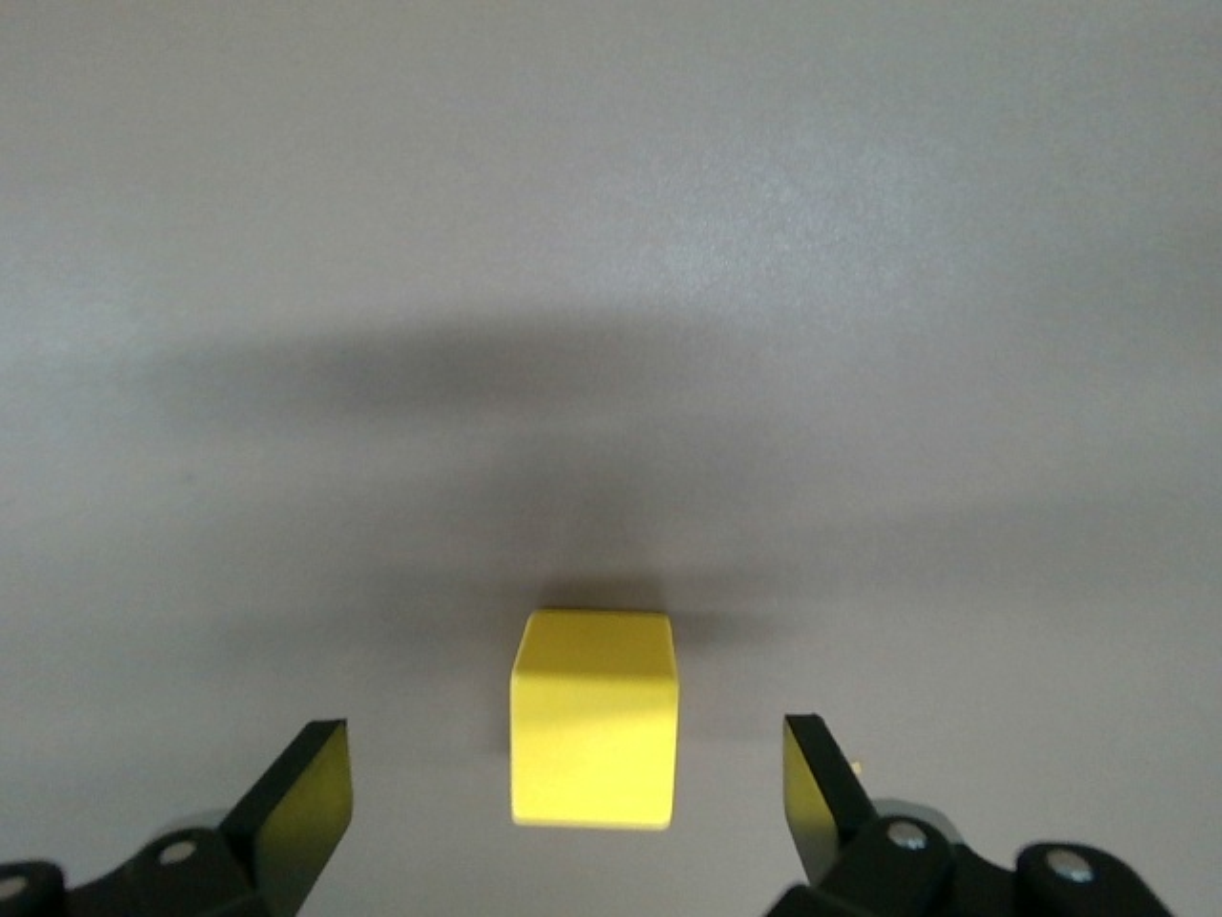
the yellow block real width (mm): 48
